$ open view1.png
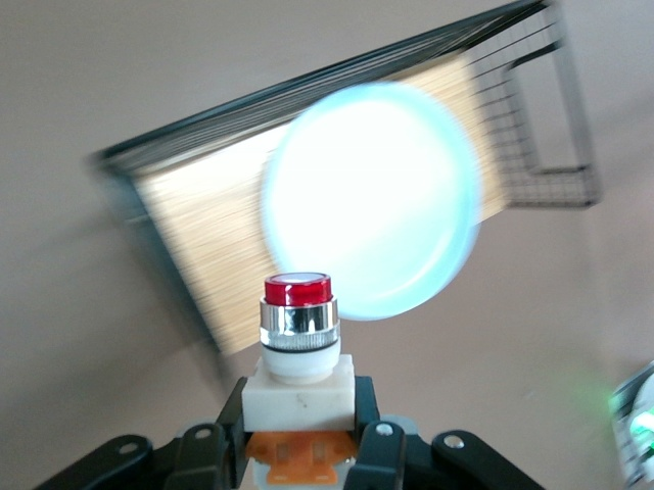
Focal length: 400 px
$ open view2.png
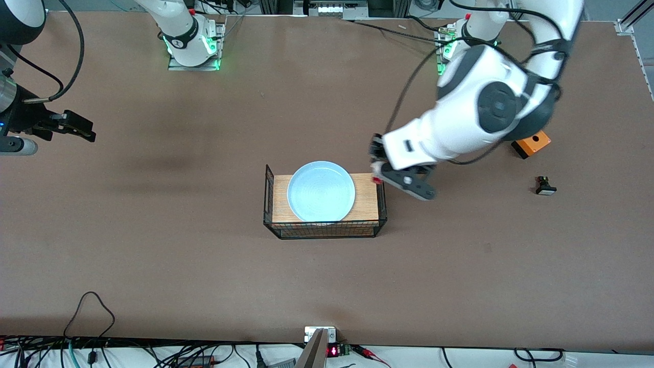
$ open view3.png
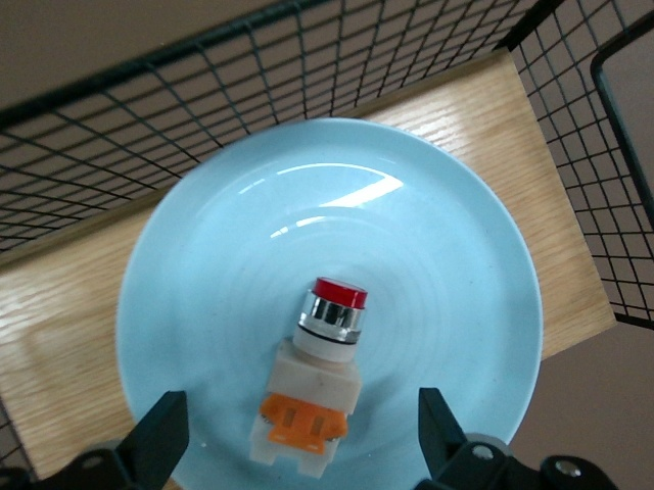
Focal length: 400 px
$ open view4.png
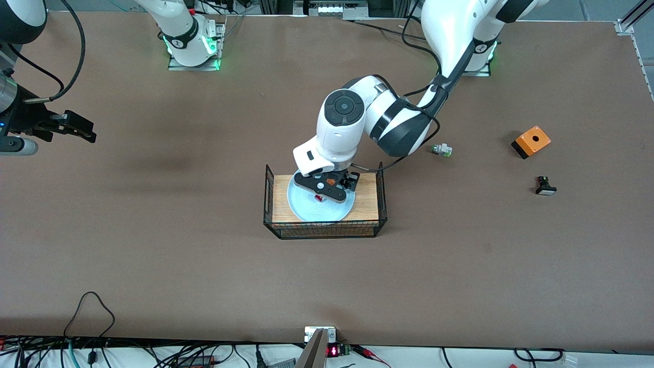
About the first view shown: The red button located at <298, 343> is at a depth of 5.3in.
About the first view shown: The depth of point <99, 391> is 16.8in.
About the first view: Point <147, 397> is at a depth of 17.5in.
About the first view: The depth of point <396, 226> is 13.9in.
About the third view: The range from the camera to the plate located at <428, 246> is 7.9in.
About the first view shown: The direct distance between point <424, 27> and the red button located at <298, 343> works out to 20.0in.
